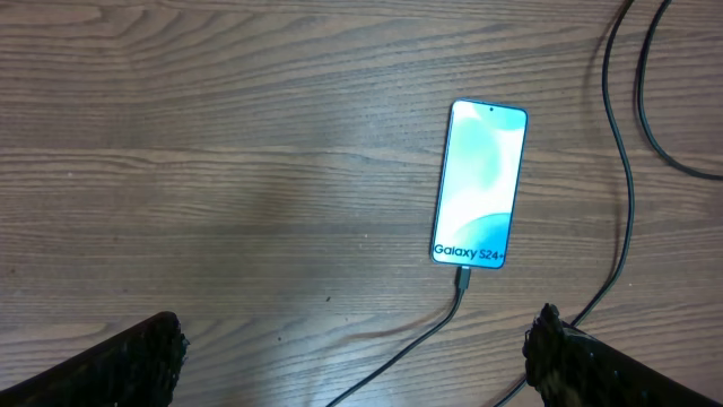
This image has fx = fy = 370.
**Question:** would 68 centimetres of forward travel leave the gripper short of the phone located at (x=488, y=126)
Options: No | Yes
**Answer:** No

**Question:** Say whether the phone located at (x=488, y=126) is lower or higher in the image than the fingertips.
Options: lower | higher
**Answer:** higher

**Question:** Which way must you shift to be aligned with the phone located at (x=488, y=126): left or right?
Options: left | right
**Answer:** right

